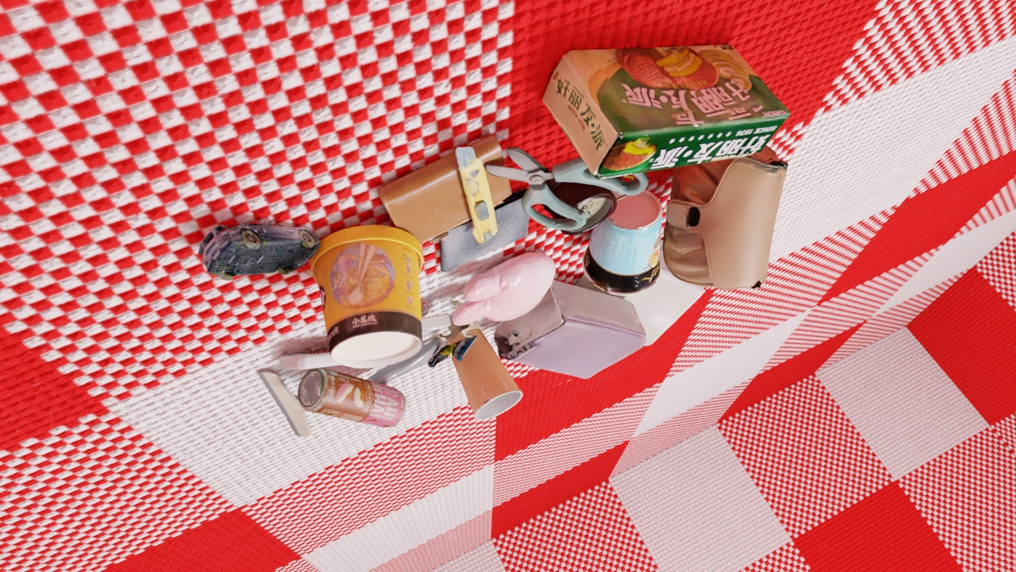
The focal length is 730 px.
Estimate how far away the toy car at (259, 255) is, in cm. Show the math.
Opposite edges: (198, 253), (317, 249)
Physical span parallel to the image plane ≈ 11.2 cm
Span in the image = √((317 − 198)² + (253 − 249)²) = 119 px
Depth = focal length × physical span ÷ span in the image = 730 × 11.2 ÷ 119 = 68.7 cm
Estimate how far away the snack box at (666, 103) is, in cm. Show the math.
Opposite edges: (552, 116), (784, 105)
Physical span parallel to the image plane ≈ 23.6 cm
Span in the image = √((784 − 552)² + (116 − 105)²) = 232 px
Depth = focal length × physical span ÷ span in the image = 730 × 23.6 ÷ 232 = 74.3 cm
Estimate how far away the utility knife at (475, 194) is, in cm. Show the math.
Opposite edges: (466, 146), (487, 241)
Physical span parallel to the image plane ≈ 10.1 cm
Span in the image = √((487 − 466)² + (241 − 146)²) = 97 px
Depth = focal length × physical span ÷ span in the image = 730 × 10.1 ÷ 97 = 76.0 cm
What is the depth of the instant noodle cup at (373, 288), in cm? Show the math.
Opposite edges: (366, 225), (366, 368)
Physical span parallel to the image plane ≈ 14.9 cm
Span in the image = 368 − 225 = 143 px
Depth = focal length × physical span ÷ span in the image = 730 × 14.9 ÷ 143 = 76.1 cm
